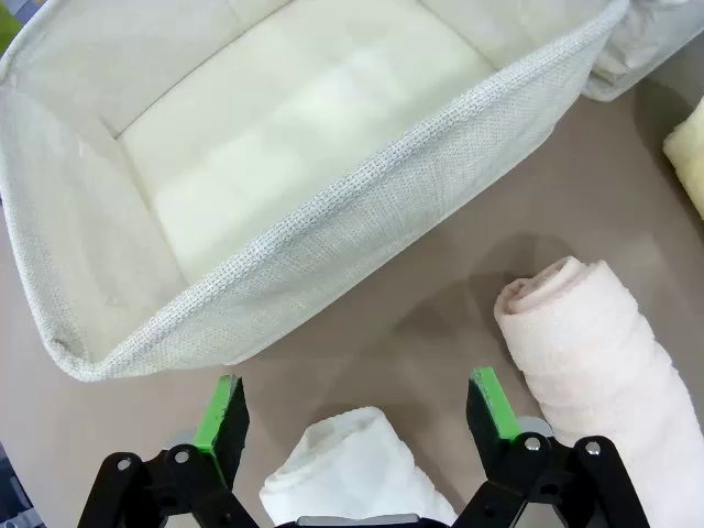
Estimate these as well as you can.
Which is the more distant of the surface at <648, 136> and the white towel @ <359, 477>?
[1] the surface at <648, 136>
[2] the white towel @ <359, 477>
1
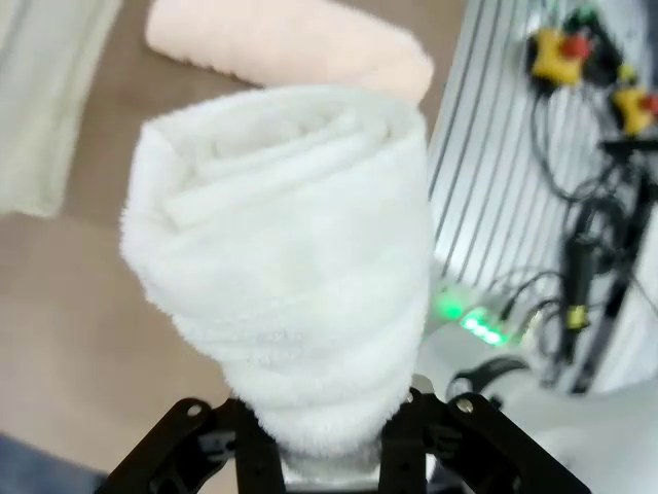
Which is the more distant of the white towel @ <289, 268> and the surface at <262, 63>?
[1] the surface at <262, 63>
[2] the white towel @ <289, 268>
1
